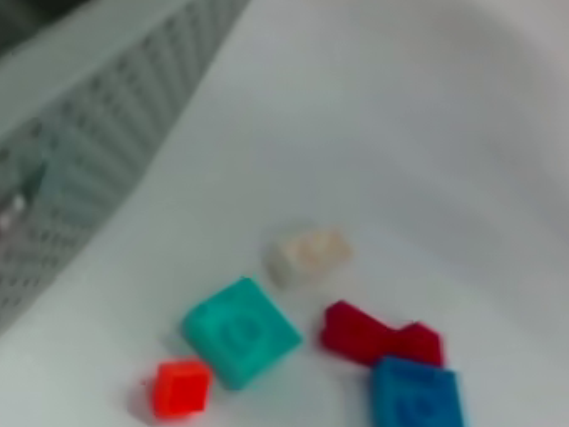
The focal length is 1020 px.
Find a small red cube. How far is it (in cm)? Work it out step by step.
Location: (181, 387)
Endpoints: (182, 360), (182, 417)
Apparent span = 417 - 360 = 57 px
Real span: about 1.9 cm
Distance = focal length * real span / apparent span = 1020 * 1.9 / 57 = 34.0 cm
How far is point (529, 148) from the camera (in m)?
0.49
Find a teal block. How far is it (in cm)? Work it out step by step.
Location: (240, 334)
Endpoints: (212, 298), (267, 367)
Apparent span = sqrt((267 - 212)^2 + (367 - 298)^2) = 88 px
Real span: about 3.1 cm
Distance = focal length * real span / apparent span = 1020 * 3.1 / 88 = 35.9 cm
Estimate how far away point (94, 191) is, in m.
0.29
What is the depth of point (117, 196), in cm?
33.3
